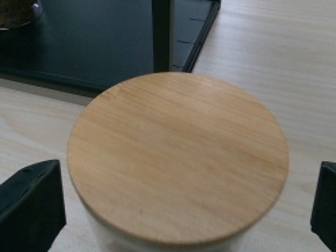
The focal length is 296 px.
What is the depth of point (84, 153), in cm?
8.8
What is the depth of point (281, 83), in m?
0.25
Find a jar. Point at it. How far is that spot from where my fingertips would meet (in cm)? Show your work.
Where the fingertips would meet: at (183, 170), depth ≈ 11.2 cm
Jar: at (178, 159), depth ≈ 8.7 cm
Forward = object depth − fingertip depth = 8.7 − 11.2 = -2.5 cm
Right of the fingertips ≈ -0.3 cm
Down from the fingertips ≈ -0.5 cm
Straight-line distance = √(forward² + right² + down²) = √((-2.5)² + (-0.3)² + (-0.5)²) = 2.6 cm
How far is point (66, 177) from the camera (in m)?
0.19
